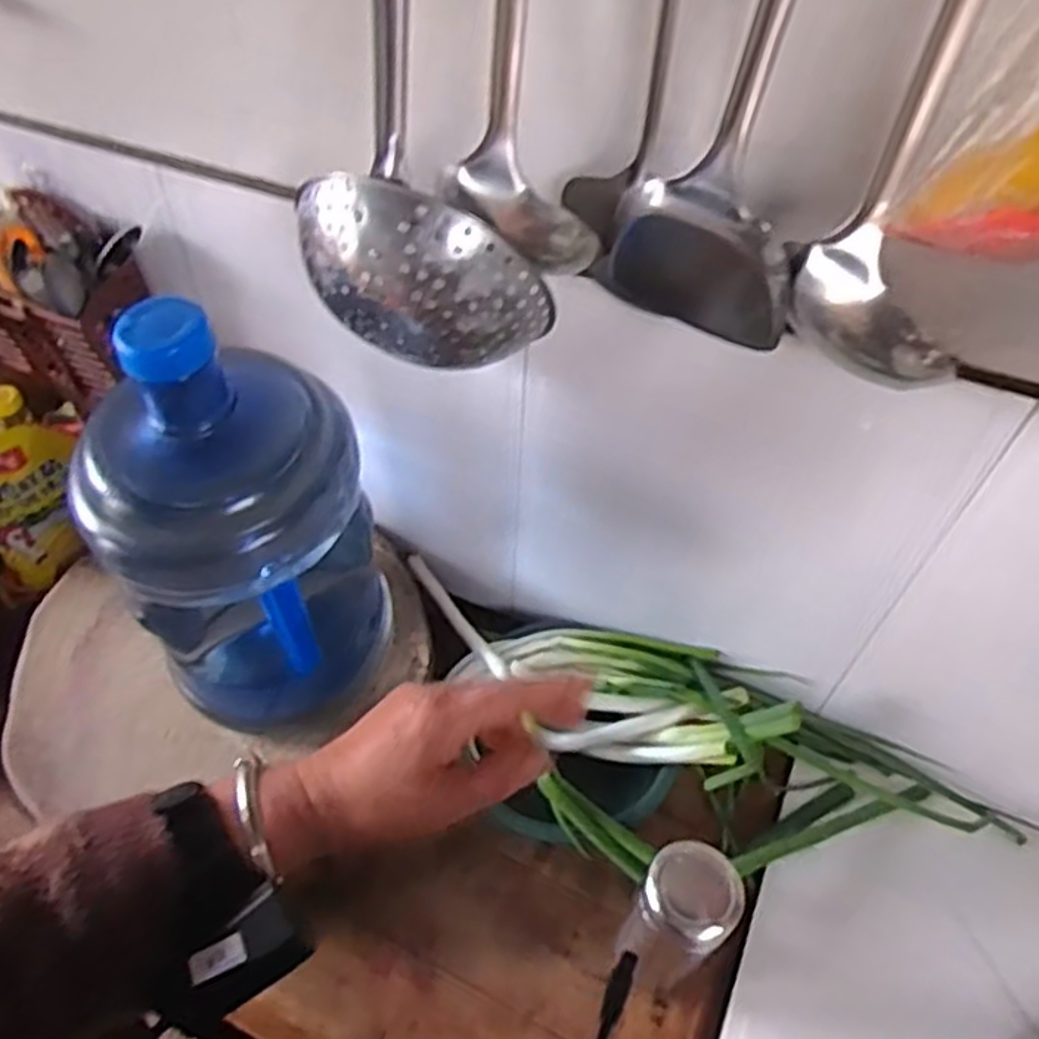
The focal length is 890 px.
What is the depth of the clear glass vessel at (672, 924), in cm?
65.7
